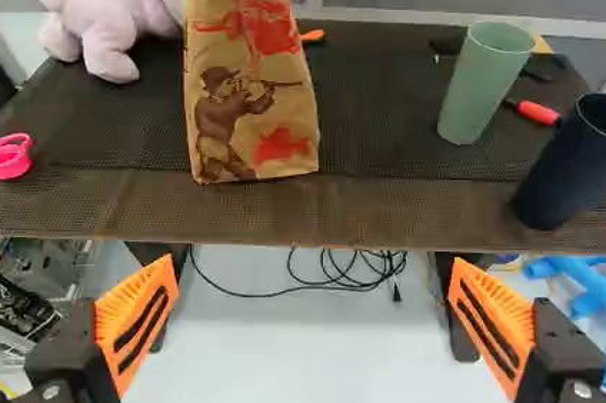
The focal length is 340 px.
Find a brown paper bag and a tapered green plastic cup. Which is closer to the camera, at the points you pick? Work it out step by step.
Brown paper bag: at (247, 86), depth ≈ 37.0 cm
Tapered green plastic cup: at (482, 82), depth ≈ 47.6 cm
Compare the depths: 37.0 < 47.6
Answer: brown paper bag
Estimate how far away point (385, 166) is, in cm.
53.4
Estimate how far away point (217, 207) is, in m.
0.47
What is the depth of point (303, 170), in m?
0.51
